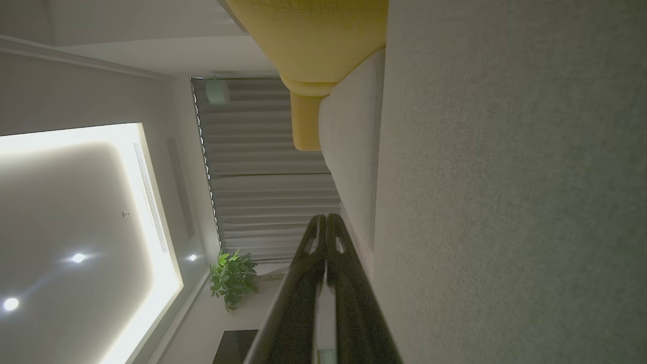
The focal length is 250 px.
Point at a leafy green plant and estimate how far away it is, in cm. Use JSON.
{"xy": [233, 277], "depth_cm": 347.6}
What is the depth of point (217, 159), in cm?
385.0
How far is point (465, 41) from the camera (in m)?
0.171
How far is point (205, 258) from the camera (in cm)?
430.9
